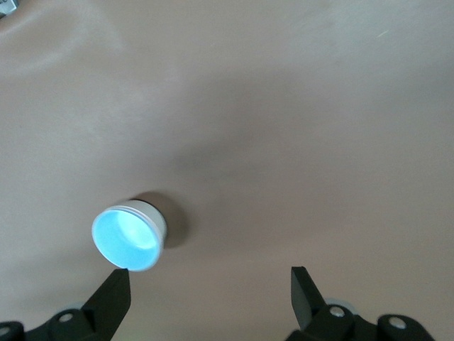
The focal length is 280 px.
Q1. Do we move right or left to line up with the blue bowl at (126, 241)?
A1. Relative to the end effector, the blue bowl at (126, 241) falls on the left.

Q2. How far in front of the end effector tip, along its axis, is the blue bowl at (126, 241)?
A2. The blue bowl at (126, 241) lies ahead of the gripper tips, along the gripper axis, by 335 millimeters.

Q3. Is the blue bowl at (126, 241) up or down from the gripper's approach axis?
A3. To aim directly at the blue bowl at (126, 241), the end effector must shift, in its own frame, down.

